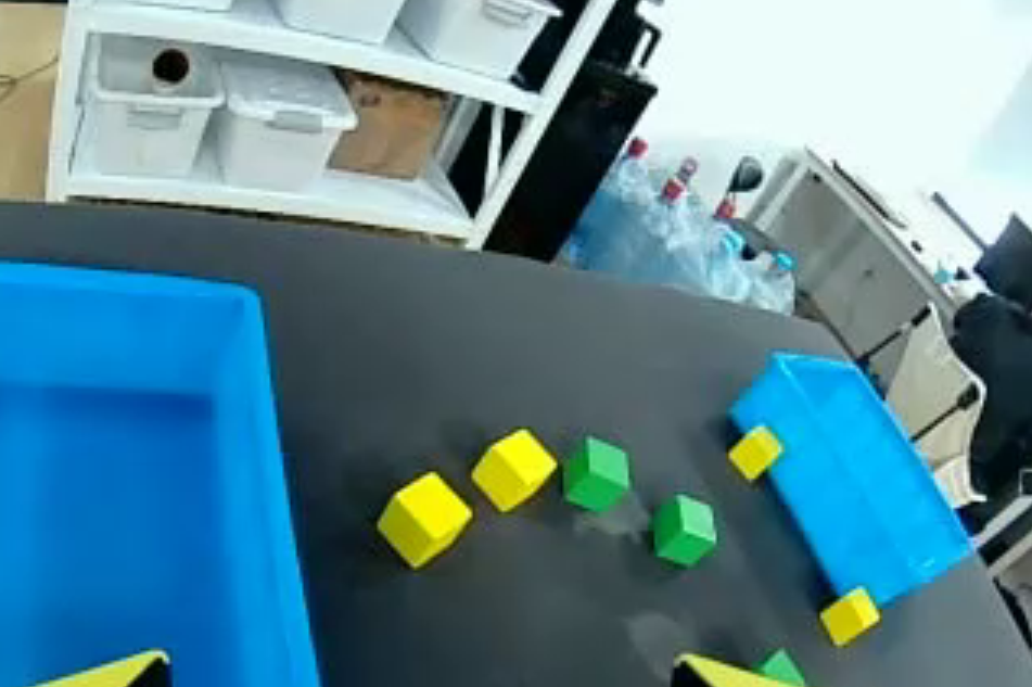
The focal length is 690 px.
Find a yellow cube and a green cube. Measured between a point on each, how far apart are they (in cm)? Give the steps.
Yellow cube: at (428, 516), depth ≈ 32.9 cm
Green cube: at (688, 538), depth ≈ 40.1 cm
Difference in the image plane ≈ 16.7 cm
Depth difference = 40.1 - 32.9 = 7.2 cm
Straight-line distance = √(difference in the image plane² + depth difference²) = √(16.7² + 7.2²) = 18.2 cm
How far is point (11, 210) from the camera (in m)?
0.391
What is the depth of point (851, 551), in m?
0.447
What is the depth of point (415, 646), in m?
0.310
